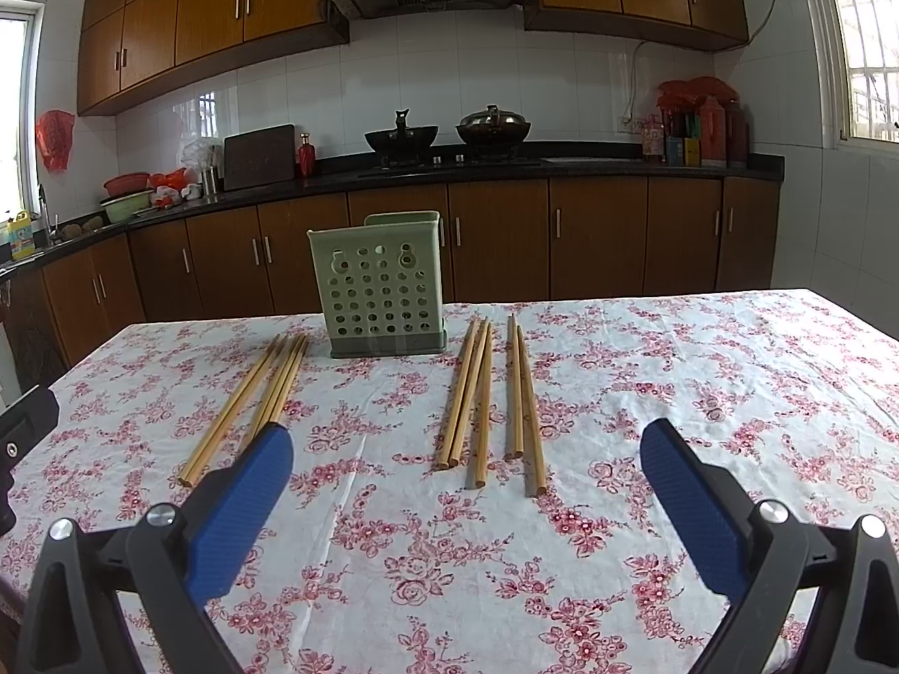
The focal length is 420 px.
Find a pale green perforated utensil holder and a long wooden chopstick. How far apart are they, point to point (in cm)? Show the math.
Pale green perforated utensil holder: at (377, 272), depth ≈ 40.5 cm
Long wooden chopstick: at (487, 361), depth ≈ 41.0 cm
Offset across the image ≈ 13.9 cm
Depth offset = 41.0 - 40.5 = 0.5 cm
Distance = √(offset across the image² + depth offset²) = √(13.9² + 0.5²) = 13.9 cm
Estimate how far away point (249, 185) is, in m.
1.853
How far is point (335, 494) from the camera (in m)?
0.252
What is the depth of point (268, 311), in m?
1.602
